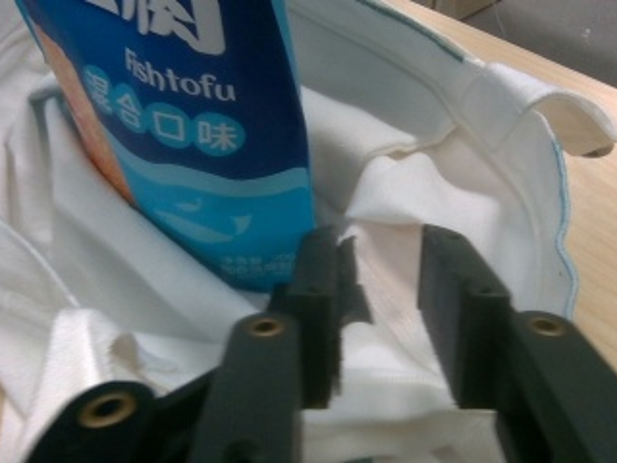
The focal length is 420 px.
Of the two, the spot at (x=434, y=215) and the pouch at (x=184, y=116), which is closest to the camera? Tell me briefly. That's the pouch at (x=184, y=116).
Could you estimate how far the spot at (x=99, y=41) is from the camera? Tell me briefly. 12.1 cm or so.
Depth estimate for the spot at (x=382, y=247), please. Tell me briefly. 17.4 cm, roughly.
How far does the camera sit from the spot at (x=473, y=224)? Tell me briefly. Roughly 16.4 cm.
Determine whether the spot at (x=589, y=367) or the spot at (x=47, y=139) is closer to the camera. Tell me briefly. It's the spot at (x=589, y=367).
